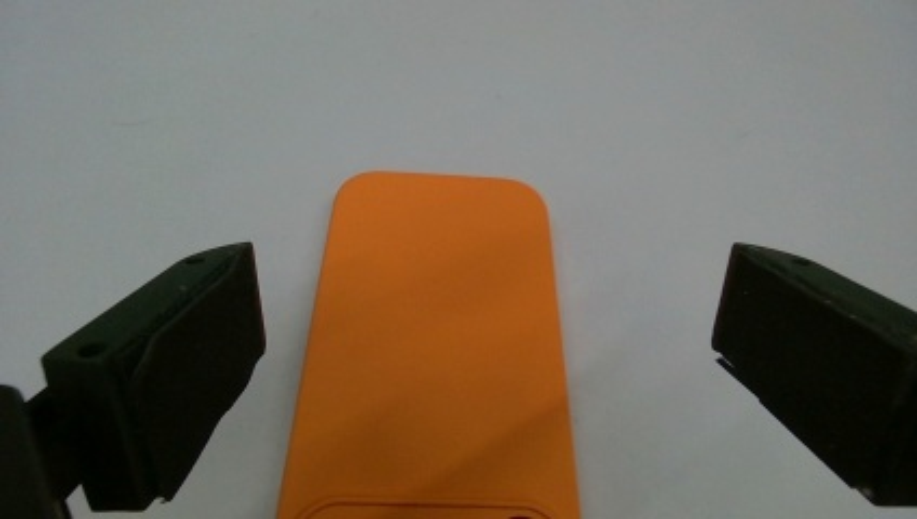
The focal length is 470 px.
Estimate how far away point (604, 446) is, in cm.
13.8
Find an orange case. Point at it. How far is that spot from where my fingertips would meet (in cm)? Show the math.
Where the fingertips would meet: pixel (500, 268), depth: about 11.2 cm
Orange case: pixel (431, 437), depth: about 12.5 cm
Forward = object depth - fingertip depth = 12.5 - 11.2 = 1.3 cm
Right of the fingertips: about -1.7 cm
Down from the fingertips: about 4.5 cm
Total distance = sqrt(forward^2 + right^2 + down^2) = sqrt(1.3^2 + (-1.7)^2 + 4.5^2) = 5.0 cm
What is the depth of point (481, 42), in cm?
23.1
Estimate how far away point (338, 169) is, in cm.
18.3
